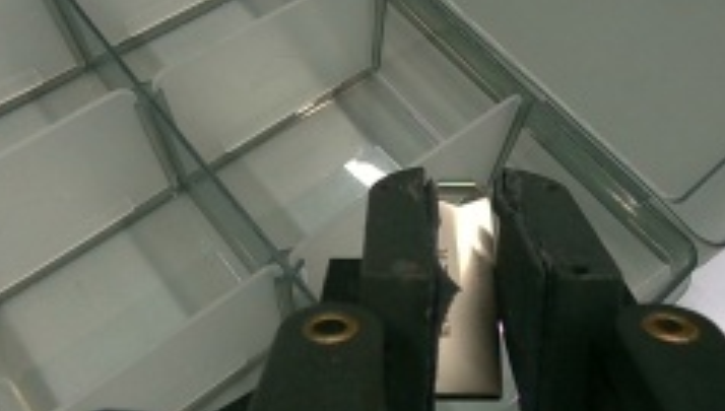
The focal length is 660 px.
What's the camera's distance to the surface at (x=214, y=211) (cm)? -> 15.7 centimetres.
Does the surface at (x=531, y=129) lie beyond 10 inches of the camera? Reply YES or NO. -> NO.
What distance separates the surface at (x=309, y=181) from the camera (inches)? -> 6.9 inches.
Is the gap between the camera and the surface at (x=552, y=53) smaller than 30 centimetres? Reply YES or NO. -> YES.
